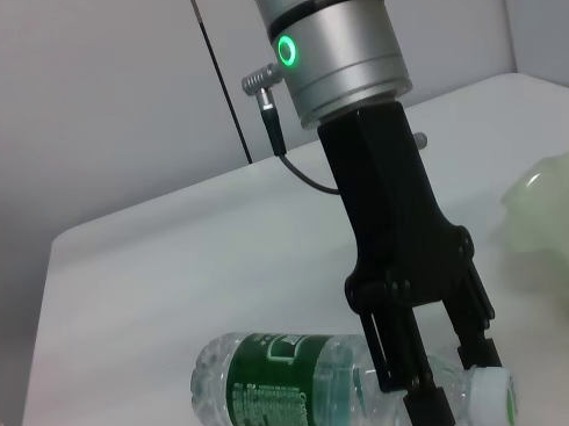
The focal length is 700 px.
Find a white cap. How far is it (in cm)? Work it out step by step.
Position in the image: (497, 398)
Edges: (468, 402), (515, 401)
Span in pixels = √((515 - 468)² + (402 - 401)²) = 47 px
Physical span ≈ 2.4 cm
Depth = focal length × physical span / span in pixels = 700 × 2.4 / 47 = 35.7 cm
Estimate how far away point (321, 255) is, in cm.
60.5
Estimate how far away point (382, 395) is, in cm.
34.9
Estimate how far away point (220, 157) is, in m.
0.878
